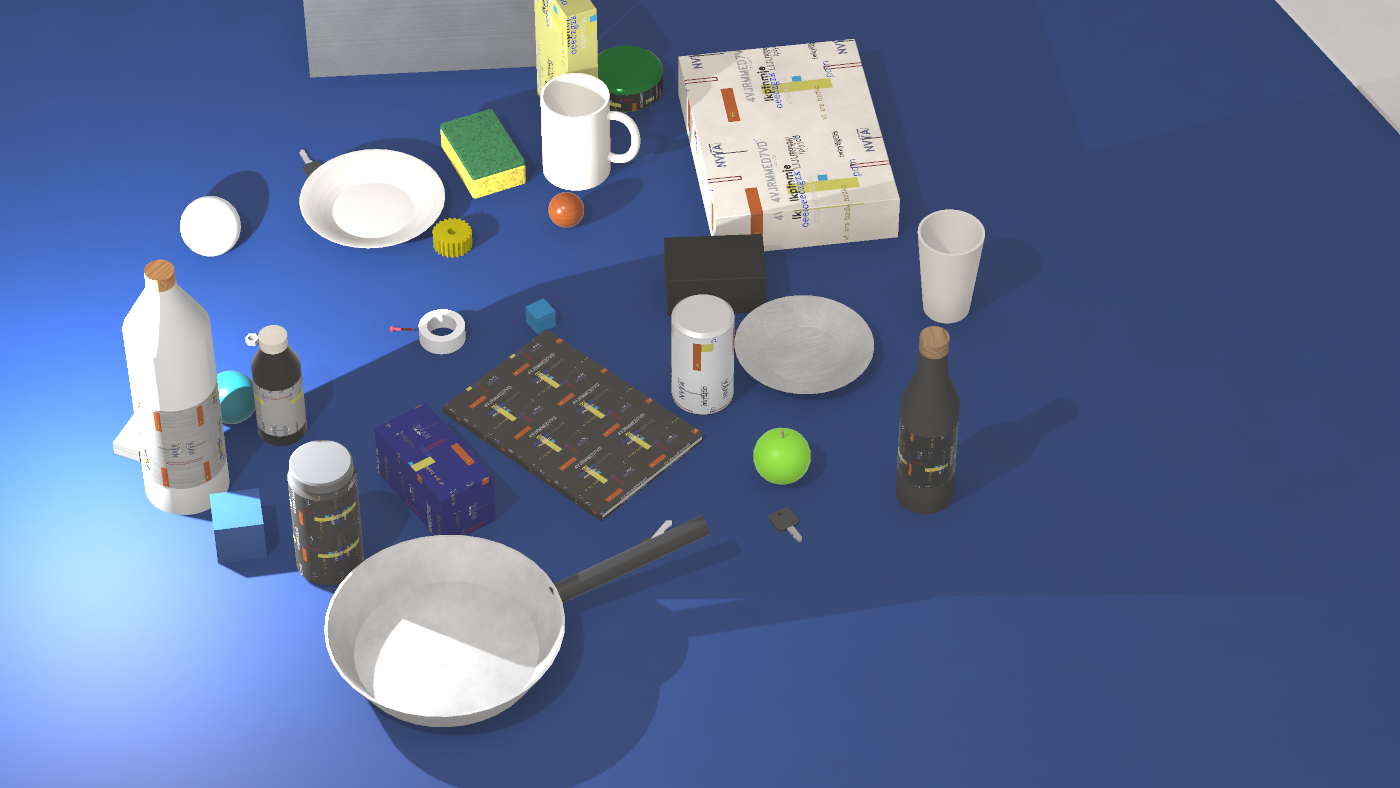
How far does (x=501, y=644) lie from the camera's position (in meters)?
3.952

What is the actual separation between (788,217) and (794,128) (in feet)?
0.443

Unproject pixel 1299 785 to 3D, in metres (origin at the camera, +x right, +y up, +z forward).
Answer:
(0.585, -0.382, 3.835)

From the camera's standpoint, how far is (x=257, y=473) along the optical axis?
4120 millimetres

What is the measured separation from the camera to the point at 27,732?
3.876 metres

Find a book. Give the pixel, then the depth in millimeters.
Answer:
(573, 424), 4158 millimeters

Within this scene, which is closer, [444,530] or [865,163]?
[444,530]

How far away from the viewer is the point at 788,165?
171.99 inches

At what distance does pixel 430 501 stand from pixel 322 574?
5.29 inches

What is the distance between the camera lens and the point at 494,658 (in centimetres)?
393.9

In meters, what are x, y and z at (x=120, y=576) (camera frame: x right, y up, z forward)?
(-0.593, -0.187, 4.019)

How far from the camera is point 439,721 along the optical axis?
151.81 inches

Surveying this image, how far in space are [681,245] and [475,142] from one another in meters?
0.299

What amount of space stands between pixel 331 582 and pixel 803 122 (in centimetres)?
81.4

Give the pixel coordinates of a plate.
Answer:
(372, 198)

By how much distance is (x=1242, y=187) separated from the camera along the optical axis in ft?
14.545

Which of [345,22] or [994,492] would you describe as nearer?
[994,492]

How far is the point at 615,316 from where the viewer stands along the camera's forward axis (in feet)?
14.060

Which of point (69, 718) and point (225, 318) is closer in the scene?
point (69, 718)
